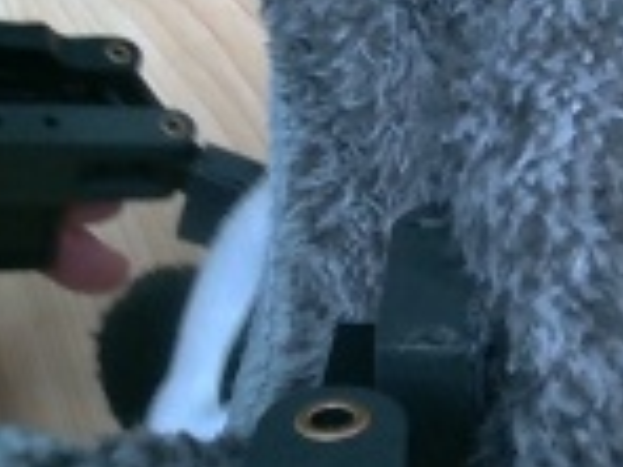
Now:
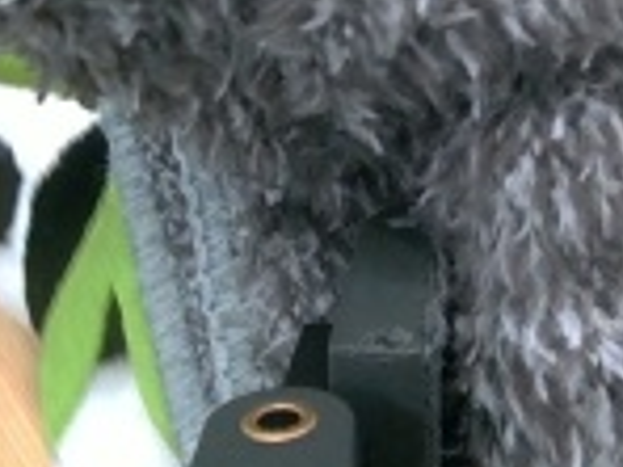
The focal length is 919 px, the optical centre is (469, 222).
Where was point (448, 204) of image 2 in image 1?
moved
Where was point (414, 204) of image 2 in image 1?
moved
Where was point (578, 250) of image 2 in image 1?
moved
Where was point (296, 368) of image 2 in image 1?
on the gripper
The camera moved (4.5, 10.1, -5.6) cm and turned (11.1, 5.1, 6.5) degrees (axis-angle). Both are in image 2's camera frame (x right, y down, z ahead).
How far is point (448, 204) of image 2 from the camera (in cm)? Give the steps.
In image 1: it moved, so can't triangulate
Estimated depth ≈ 8.8 cm
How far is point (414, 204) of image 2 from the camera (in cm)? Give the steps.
In image 1: it moved, so can't triangulate
Estimated depth ≈ 9.2 cm
